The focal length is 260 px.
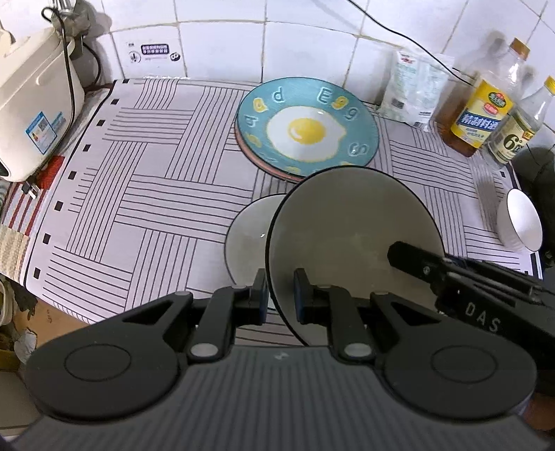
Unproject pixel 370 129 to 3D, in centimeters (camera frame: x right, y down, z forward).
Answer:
(13.6, -14.0, 35.1)

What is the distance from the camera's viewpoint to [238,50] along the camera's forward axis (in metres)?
0.387

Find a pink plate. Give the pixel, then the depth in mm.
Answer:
(272,170), 311 mm

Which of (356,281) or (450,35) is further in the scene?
(450,35)

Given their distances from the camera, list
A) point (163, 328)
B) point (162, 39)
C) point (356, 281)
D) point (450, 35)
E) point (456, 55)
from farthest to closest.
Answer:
point (162, 39) → point (456, 55) → point (450, 35) → point (356, 281) → point (163, 328)

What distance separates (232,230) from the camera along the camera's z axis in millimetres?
308

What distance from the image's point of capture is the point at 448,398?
3.9 centimetres

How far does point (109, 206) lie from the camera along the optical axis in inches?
12.38

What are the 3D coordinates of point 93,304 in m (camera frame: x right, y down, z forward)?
(-0.232, 0.101, 0.262)

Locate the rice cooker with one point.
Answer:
[34, 101]

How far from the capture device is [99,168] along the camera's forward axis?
13.35 inches

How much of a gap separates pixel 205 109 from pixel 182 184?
0.509ft

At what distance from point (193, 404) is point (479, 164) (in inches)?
23.68

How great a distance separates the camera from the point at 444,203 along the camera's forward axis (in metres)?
0.365

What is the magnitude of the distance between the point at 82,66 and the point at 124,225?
15.90 inches

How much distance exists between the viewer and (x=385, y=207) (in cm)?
16.5

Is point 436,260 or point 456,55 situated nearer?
point 436,260

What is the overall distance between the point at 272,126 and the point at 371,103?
0.228 metres

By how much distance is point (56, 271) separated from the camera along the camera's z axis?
0.267m
